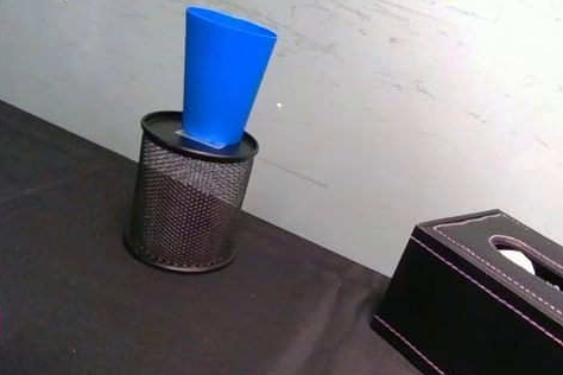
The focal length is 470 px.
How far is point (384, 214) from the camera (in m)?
0.700
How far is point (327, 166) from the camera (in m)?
0.704
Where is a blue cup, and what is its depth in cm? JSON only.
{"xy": [229, 50], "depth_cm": 30.2}
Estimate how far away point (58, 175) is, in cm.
41.8
